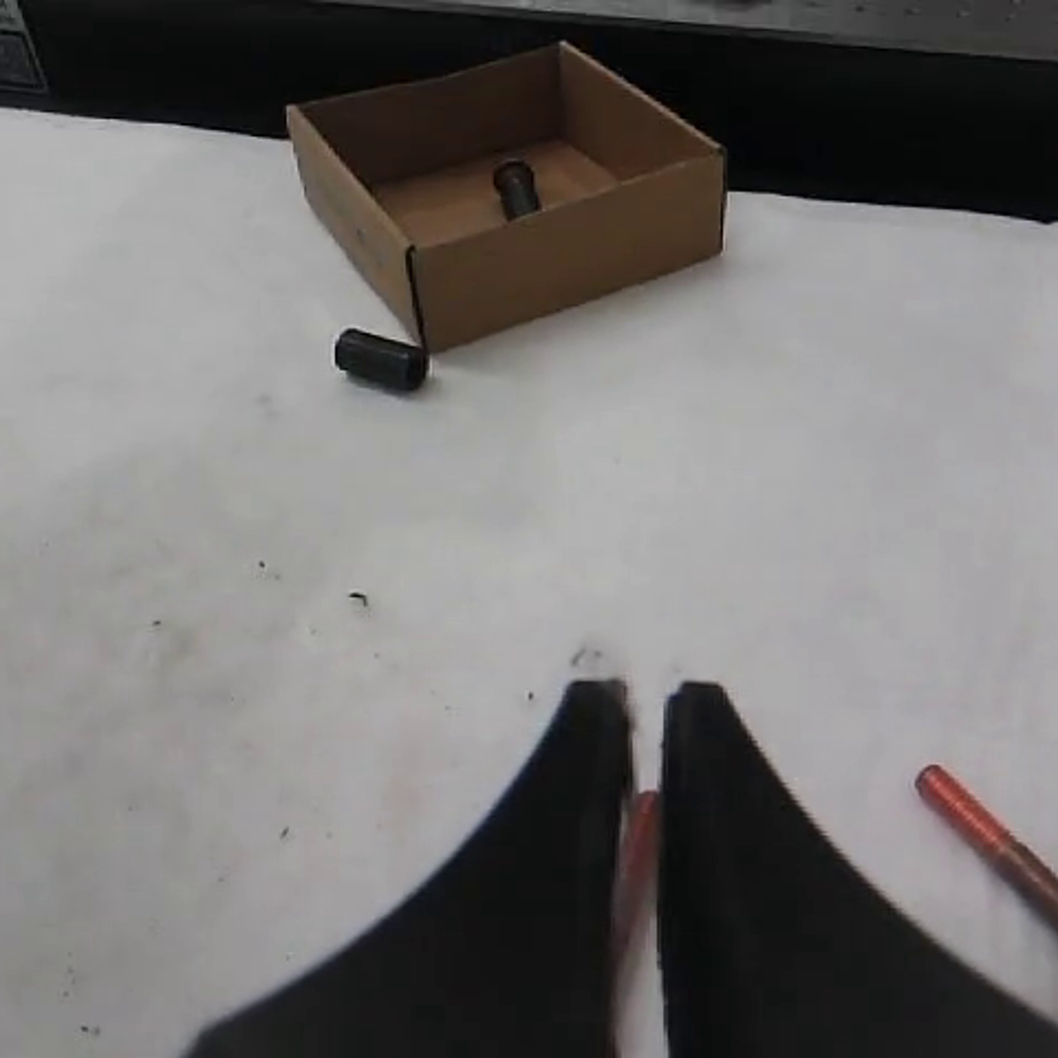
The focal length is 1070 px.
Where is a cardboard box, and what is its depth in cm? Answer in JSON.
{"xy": [397, 159], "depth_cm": 55.0}
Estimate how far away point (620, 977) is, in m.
0.259
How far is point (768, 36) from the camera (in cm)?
56.4
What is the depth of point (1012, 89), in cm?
54.9
